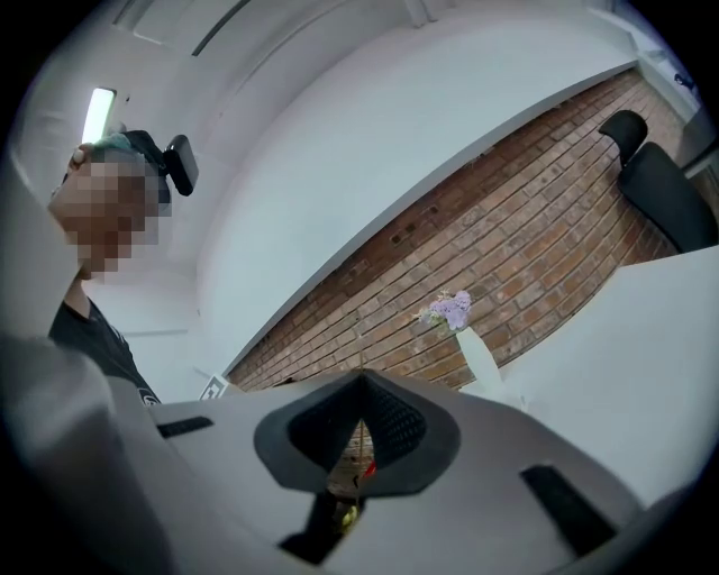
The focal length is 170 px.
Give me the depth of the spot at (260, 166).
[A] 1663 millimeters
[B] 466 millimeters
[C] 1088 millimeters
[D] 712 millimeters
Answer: C
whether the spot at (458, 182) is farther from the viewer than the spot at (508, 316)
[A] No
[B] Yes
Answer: B
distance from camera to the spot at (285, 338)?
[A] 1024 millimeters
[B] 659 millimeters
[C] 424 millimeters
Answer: A
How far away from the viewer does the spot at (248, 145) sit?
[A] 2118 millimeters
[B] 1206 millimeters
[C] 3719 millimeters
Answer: B
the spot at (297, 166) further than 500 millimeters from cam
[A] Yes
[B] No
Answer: A
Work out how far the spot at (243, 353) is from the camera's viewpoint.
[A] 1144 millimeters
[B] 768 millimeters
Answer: A
